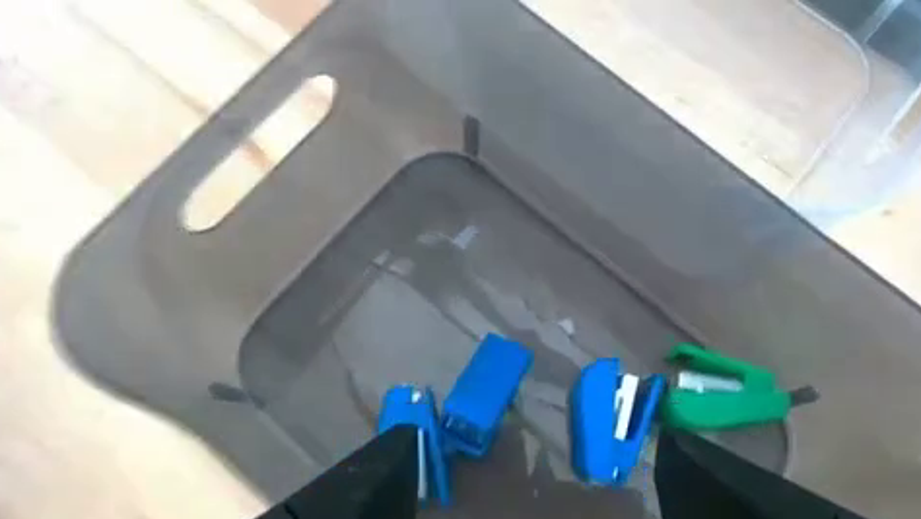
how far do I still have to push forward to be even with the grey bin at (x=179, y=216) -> 6.9 centimetres.
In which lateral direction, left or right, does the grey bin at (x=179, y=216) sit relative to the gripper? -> Left.
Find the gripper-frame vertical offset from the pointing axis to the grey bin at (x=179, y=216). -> Up by 3.1 centimetres.
